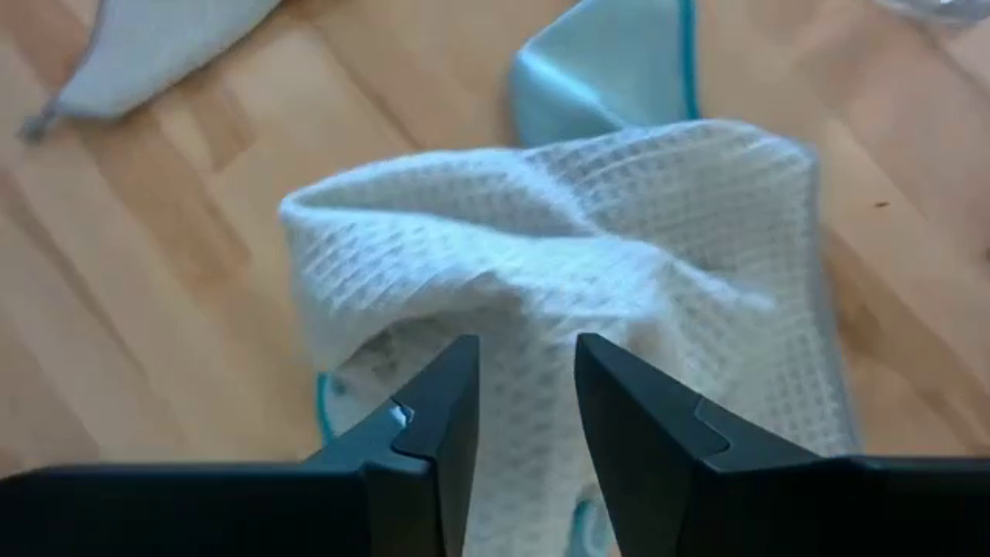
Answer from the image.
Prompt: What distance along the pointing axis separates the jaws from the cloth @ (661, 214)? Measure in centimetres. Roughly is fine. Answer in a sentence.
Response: Moving straight along its axis, the tool tip reaches the level of the cloth @ (661, 214) after 9 cm.

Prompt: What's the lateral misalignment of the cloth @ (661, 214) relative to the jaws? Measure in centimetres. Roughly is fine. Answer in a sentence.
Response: Measured sideways from the fingers, the position of the cloth @ (661, 214) is 5 cm to the right.

